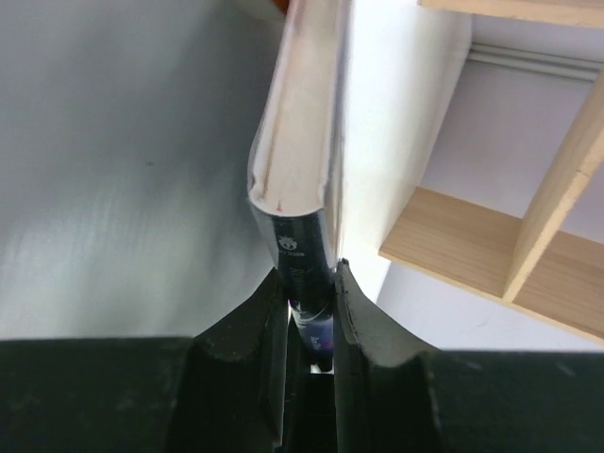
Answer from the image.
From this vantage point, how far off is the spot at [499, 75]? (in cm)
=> 73.3 cm
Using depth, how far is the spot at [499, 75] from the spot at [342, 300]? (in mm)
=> 804 mm
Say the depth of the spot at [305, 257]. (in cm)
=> 9.3 cm
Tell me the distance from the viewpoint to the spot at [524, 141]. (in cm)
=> 72.7 cm
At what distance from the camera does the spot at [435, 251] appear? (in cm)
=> 61.5 cm
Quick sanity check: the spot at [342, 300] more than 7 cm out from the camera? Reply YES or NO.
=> YES
